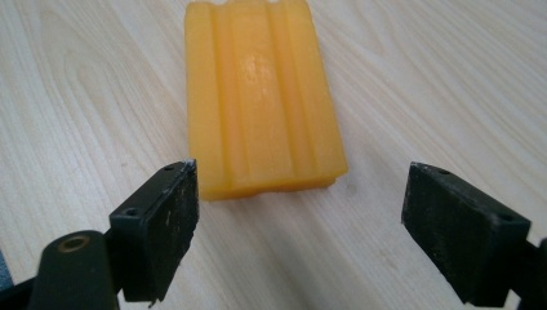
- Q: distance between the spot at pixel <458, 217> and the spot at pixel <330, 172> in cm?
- 6.4 cm
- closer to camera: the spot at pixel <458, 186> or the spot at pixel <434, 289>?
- the spot at pixel <458, 186>
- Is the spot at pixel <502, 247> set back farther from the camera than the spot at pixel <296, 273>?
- no
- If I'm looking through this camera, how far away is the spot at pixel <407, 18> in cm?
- 20.5 cm
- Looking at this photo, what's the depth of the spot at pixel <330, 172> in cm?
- 13.2 cm
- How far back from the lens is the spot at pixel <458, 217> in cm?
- 7.1 cm
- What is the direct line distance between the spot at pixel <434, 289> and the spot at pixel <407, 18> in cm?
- 18.1 cm
